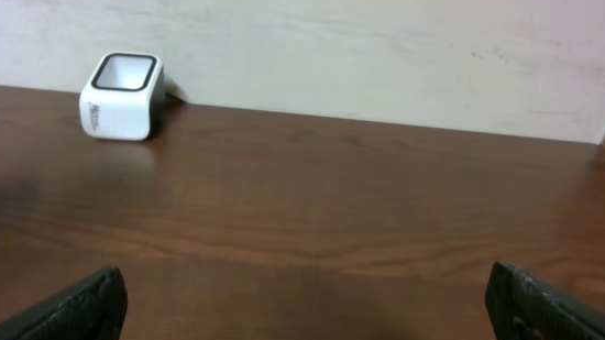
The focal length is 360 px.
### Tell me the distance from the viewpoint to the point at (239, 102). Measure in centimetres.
Approximately 60.8 cm.

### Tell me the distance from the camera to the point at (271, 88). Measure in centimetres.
The depth is 59.6 cm.

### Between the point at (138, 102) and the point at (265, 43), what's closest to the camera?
The point at (138, 102) sits closer.

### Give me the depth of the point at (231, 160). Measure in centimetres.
I'd estimate 46.6 cm.

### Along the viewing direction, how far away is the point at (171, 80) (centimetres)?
I'd estimate 58.7 cm.

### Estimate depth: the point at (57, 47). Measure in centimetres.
Roughly 55.7 cm.

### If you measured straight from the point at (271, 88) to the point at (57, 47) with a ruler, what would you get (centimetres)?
Estimated: 34.3 cm.

